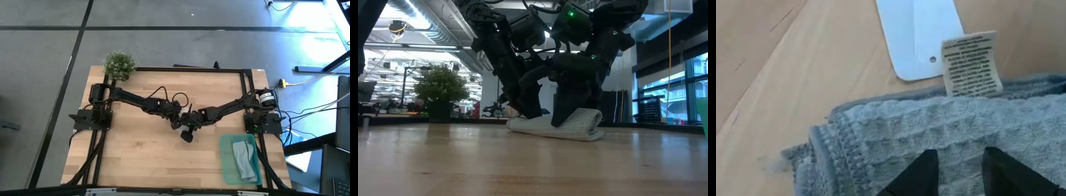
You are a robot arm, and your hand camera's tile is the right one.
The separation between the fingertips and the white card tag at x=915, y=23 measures 6.8 centimetres.
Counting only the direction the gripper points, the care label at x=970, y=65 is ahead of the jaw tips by 4.2 centimetres.
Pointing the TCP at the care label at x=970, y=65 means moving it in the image up.
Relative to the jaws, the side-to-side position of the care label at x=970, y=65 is 0.9 centimetres right.
